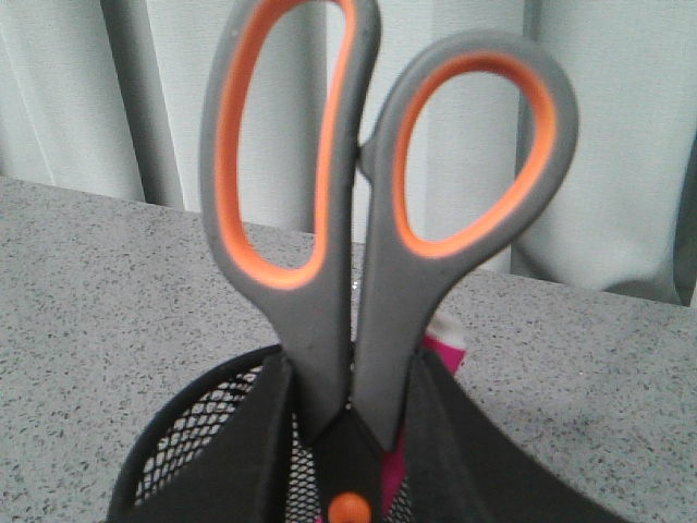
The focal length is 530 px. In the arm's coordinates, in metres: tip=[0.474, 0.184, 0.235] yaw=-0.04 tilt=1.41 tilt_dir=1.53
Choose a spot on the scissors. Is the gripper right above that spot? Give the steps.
Scissors: pixel (390, 278)
Going straight down, the gripper lands at: (355, 395)
Offset right in the picture ≈ 0.006 m
Offset up in the picture ≈ -0.004 m
Picture right, in the arm's axes = (cos(yaw), sin(yaw)) = (cos(-0.04), sin(-0.04)) = (0.999, -0.040)
Picture up, in the arm's axes = (-sin(yaw), cos(yaw)) = (0.040, 0.999)
Move = offset right · picture right + offset up · picture up = 0.006 · (0.999, -0.040) + (-0.004) · (0.040, 0.999) = (0.006, -0.004) m
Goal = tip + move = (0.474, 0.184) + (0.006, -0.004) = (0.480, 0.180) m
Length of the move = √(0.006² + (-0.004)²) = 0.007 m
Lined up (within 0.02 m)? 0.007 < 0.02, so yes
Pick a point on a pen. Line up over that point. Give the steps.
Pen: pixel (442, 349)
Going straight down, the gripper lands at: (355, 395)
Offset right in the picture ≈ 0.020 m
Offset up in the picture ≈ 0.007 m
Picture right, in the arm's axes = (cos(yaw), sin(yaw)) = (cos(-0.04), sin(-0.04)) = (0.999, -0.040)
Picture up, in the arm's axes = (-sin(yaw), cos(yaw)) = (0.040, 0.999)
Move = offset right · picture right + offset up · picture up = 0.020 · (0.999, -0.040) + 0.007 · (0.040, 0.999) = (0.020, 0.006) m
Goal = tip + move = (0.474, 0.184) + (0.020, 0.006) = (0.494, 0.190) m
Length of the move = √(0.020² + 0.006²) = 0.021 m
Lined up already (within 0.02 m)? 0.021 ≥ 0.02, so no
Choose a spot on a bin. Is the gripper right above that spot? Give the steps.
Bin: pixel (184, 436)
Going straight down, the gripper lands at: (355, 395)
Offset right in the picture ≈ -0.045 m
Offset up in the picture ≈ 0.012 m, after correcting for the viewing angle (in raw pixels, the point is below the landing spot)
Picture right, in the arm's axes = (cos(yaw), sin(yaw)) = (cos(-0.04), sin(-0.04)) = (0.999, -0.040)
Picture up, in the arm's axes = (-sin(yaw), cos(yaw)) = (0.040, 0.999)
Move = offset right · picture right + offset up · picture up = -0.045 · (0.999, -0.040) + 0.012 · (0.040, 0.999) = (-0.044, 0.014) m
Goal = tip + move = (0.474, 0.184) + (-0.044, 0.014) = (0.430, 0.198) m
Length of the move = √((-0.044)² + 0.014²) = 0.046 m
Lined up (within 0.02 m)? 0.046 ≥ 0.02, so no
